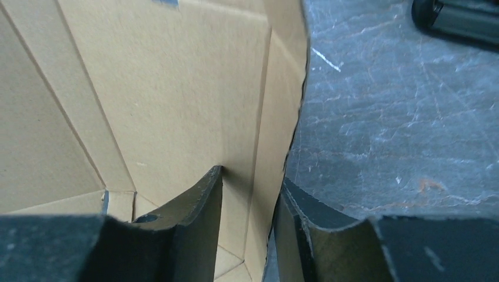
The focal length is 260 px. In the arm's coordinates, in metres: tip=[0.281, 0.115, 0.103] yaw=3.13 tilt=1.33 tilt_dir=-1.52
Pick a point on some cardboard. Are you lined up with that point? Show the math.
Cardboard: at (151, 86)
Where the gripper would land if lowered straight down: (245, 170)
Error right in the picture ≈ -0.044 m
Error up in the picture ≈ 0.041 m
Picture right, in the arm's axes = (cos(yaw), sin(yaw)) = (cos(3.13), sin(3.13)) = (-1.000, 0.012)
Picture up, in the arm's axes = (-sin(yaw), cos(yaw)) = (-0.012, -1.000)
Move = error right · picture right + error up · picture up = -0.044 · (-1.000, 0.012) + 0.041 · (-0.012, -1.000) = (0.044, -0.042) m
New position = tip + move = (0.281, 0.115) + (0.044, -0.042) = (0.325, 0.073) m
Length of the move = √(0.044² + (-0.042)²) = 0.061 m
Lined up (within 0.02 m)? 0.061 ≥ 0.02, so no
